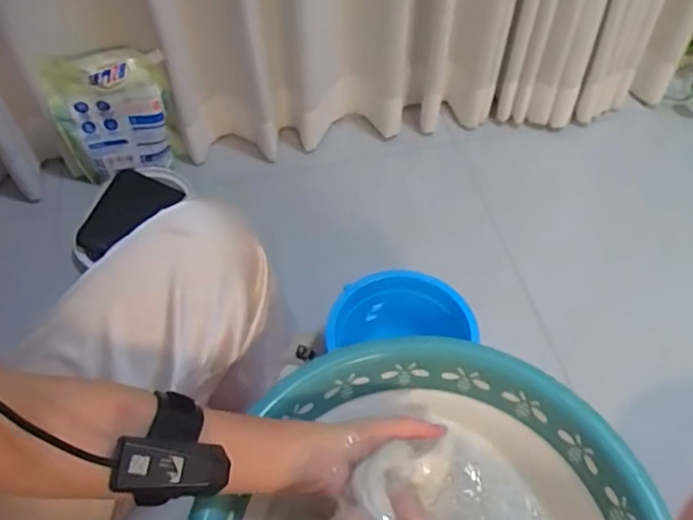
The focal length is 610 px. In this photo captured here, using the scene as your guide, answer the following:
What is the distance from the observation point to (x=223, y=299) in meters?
0.529

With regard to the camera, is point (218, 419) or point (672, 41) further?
point (672, 41)

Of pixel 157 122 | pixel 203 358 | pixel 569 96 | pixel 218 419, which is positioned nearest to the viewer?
pixel 218 419

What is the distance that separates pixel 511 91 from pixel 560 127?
13.5 cm

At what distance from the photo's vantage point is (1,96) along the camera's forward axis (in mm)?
1165

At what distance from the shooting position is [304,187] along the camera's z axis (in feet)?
3.856

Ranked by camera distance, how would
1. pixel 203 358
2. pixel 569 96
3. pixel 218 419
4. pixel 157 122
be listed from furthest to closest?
1. pixel 569 96
2. pixel 157 122
3. pixel 203 358
4. pixel 218 419

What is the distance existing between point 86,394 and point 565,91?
3.587ft

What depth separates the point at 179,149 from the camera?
48.89 inches

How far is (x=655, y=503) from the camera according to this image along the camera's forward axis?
1.606 feet

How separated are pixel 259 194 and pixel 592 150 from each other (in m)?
0.669

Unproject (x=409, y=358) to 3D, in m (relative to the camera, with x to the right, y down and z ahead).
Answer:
(0.059, 0.092, 0.573)

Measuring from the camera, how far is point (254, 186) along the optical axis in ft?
3.808

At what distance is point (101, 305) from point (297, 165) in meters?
0.743

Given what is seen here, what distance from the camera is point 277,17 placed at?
130.5 cm

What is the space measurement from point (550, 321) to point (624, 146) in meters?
0.380

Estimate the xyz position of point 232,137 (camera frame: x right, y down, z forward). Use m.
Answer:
(-0.241, -0.259, 1.292)

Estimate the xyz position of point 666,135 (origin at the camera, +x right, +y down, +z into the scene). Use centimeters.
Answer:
(63.4, -24.6, 120.6)

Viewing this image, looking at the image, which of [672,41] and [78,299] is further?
[672,41]

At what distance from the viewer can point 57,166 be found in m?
1.232

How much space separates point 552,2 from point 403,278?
0.638 meters

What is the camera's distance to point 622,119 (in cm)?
128.7

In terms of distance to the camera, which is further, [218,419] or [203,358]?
[203,358]
